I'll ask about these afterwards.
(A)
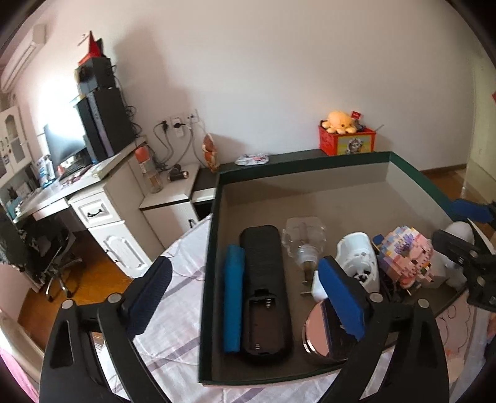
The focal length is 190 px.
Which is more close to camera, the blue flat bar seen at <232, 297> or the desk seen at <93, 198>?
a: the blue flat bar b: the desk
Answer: a: the blue flat bar
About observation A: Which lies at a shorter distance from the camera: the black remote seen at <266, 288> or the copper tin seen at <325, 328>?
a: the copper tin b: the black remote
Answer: a: the copper tin
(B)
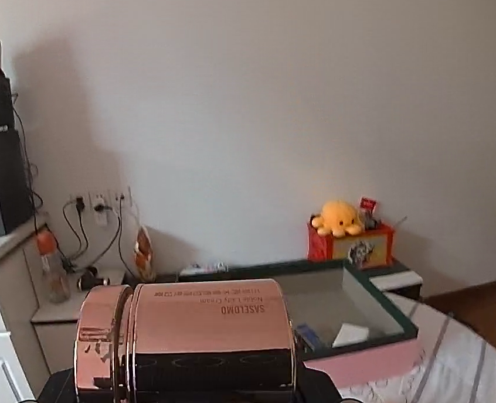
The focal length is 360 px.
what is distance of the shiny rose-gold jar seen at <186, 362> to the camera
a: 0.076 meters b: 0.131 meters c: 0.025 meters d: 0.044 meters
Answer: a: 0.076 meters
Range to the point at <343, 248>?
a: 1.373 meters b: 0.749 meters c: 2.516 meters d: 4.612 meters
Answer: a: 1.373 meters
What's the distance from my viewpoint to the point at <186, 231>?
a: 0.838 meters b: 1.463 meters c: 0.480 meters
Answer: b: 1.463 meters
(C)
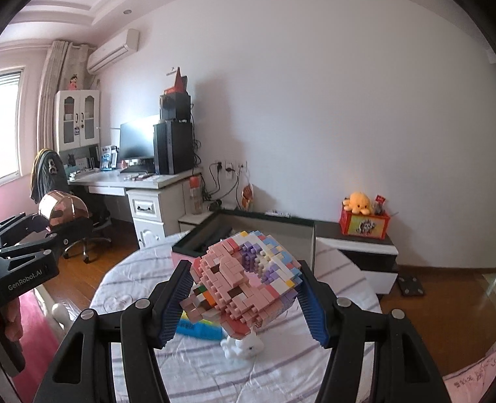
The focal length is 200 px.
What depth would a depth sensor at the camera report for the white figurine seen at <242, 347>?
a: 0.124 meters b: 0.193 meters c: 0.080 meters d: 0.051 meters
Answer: b: 0.193 meters
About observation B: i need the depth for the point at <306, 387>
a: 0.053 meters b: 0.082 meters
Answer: b: 0.082 meters
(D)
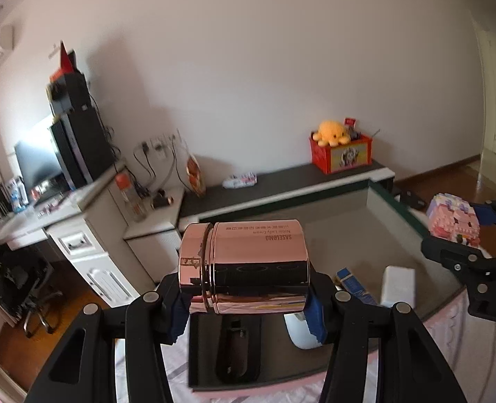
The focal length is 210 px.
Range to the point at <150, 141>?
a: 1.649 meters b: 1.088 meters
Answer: b: 1.088 meters
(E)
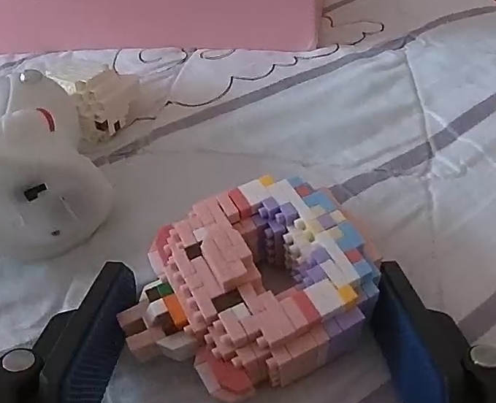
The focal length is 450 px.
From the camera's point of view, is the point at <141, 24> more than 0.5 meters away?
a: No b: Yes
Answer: a: No
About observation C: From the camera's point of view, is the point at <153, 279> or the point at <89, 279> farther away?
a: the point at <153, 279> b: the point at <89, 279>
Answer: b: the point at <89, 279>
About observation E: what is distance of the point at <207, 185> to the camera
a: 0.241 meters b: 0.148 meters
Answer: b: 0.148 meters
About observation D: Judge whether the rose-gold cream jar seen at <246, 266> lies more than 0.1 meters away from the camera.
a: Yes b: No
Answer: b: No
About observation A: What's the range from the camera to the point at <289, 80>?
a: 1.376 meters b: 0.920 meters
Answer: b: 0.920 meters
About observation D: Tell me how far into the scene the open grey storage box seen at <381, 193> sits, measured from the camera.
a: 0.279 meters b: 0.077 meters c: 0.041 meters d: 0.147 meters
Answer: a: 0.279 meters
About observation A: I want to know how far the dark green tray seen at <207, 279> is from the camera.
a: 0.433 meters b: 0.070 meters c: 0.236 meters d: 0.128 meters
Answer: d: 0.128 meters
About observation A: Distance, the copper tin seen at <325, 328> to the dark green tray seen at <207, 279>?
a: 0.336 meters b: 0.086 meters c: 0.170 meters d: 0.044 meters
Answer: b: 0.086 meters
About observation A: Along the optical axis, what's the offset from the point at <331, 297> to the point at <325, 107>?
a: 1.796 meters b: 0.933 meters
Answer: b: 0.933 meters
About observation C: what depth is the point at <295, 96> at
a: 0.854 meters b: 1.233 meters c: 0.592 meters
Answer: b: 1.233 meters
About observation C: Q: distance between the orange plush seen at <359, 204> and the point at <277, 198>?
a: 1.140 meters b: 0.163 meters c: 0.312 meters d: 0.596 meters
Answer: d: 0.596 meters
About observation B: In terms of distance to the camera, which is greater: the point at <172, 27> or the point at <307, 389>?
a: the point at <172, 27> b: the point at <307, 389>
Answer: a: the point at <172, 27>
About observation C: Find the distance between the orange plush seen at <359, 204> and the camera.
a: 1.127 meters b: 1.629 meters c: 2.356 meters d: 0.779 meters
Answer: a: 1.127 meters
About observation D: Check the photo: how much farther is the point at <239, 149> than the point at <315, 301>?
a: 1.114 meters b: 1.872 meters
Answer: a: 1.114 meters
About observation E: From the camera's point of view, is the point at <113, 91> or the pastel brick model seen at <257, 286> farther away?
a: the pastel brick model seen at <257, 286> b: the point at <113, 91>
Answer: b: the point at <113, 91>
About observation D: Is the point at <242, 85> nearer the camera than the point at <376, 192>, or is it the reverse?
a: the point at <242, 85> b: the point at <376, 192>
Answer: b: the point at <376, 192>
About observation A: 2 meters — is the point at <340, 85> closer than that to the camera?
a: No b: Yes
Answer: b: Yes
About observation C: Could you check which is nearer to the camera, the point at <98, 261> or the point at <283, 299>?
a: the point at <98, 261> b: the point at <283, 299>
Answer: b: the point at <283, 299>
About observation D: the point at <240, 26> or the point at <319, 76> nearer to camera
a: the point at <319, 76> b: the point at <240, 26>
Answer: b: the point at <240, 26>
